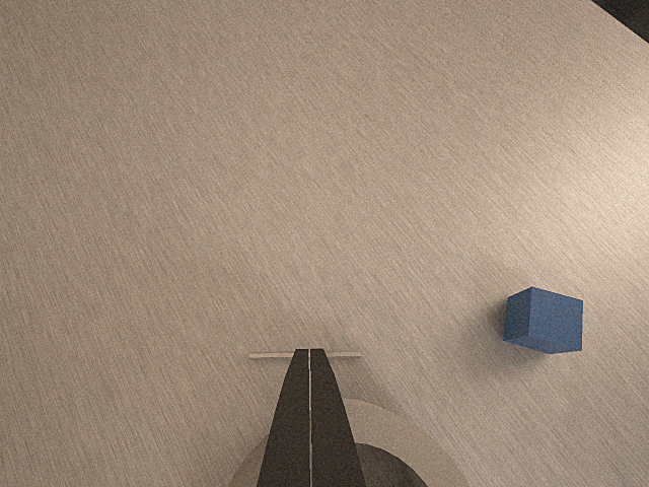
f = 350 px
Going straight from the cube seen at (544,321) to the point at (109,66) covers 13.4 inches.
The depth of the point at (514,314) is 7.8 inches.
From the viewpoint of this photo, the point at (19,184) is 9.2 inches away.
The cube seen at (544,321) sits 7.1 inches from the camera.
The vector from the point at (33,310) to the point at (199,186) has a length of 4.7 inches.
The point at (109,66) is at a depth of 10.7 inches.
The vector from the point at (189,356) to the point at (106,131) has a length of 6.7 inches.
